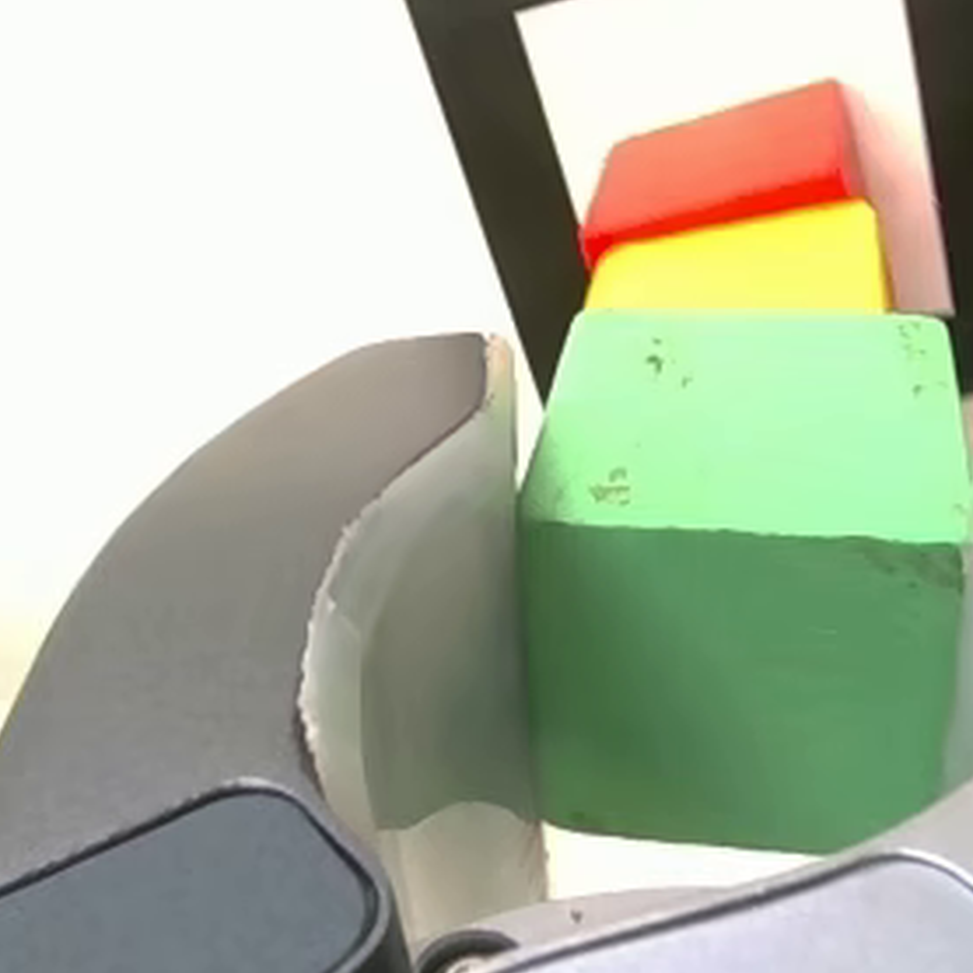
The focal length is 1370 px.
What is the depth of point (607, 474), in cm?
11.7
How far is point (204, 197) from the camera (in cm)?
25.9
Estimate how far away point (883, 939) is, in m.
0.059
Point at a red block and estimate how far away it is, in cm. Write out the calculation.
Position in the image: (782, 152)
Edges: (593, 201), (852, 136)
Size in pixels = √((852 − 593)² + (201 − 136)²) = 267 px
Real size ≈ 4.0 cm
Distance from the camera = focal length × real size / size in pixels = 1370 × 4.0 / 267 = 20.5 cm
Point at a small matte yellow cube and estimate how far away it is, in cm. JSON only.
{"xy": [813, 257], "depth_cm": 18.5}
